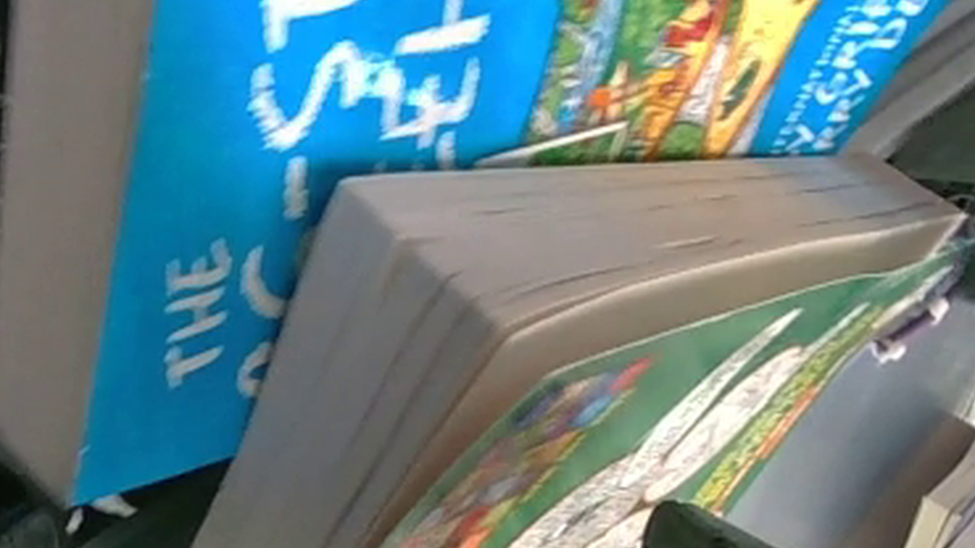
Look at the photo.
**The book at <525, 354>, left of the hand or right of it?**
Right.

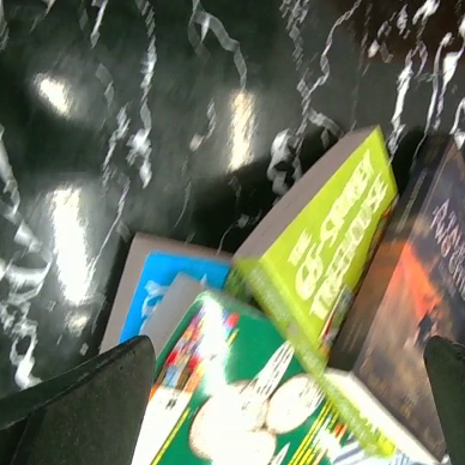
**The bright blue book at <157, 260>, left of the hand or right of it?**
Left.

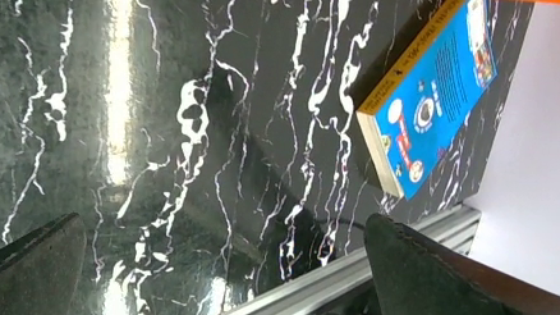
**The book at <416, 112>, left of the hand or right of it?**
Right.

